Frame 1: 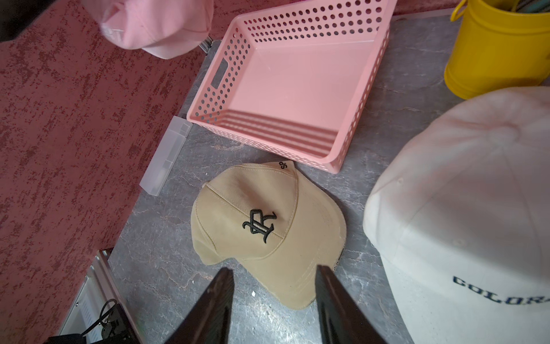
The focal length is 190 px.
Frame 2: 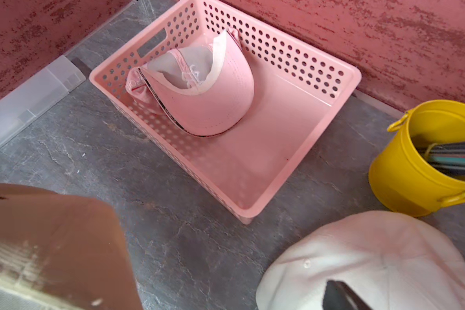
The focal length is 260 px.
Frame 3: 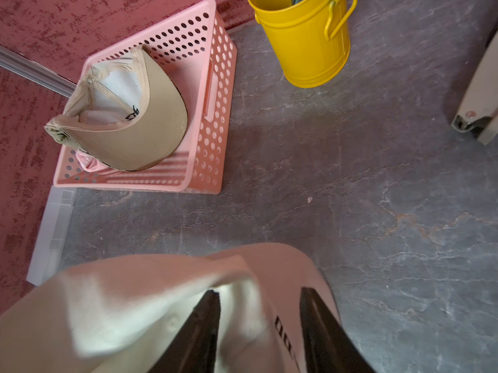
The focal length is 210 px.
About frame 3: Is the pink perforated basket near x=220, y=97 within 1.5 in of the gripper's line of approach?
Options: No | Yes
No
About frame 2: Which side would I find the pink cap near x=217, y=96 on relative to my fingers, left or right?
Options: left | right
left
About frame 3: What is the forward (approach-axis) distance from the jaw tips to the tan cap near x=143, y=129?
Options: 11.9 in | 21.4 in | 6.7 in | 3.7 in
11.9 in
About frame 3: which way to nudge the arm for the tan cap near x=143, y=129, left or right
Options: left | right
left
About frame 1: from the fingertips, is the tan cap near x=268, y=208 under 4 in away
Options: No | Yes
No
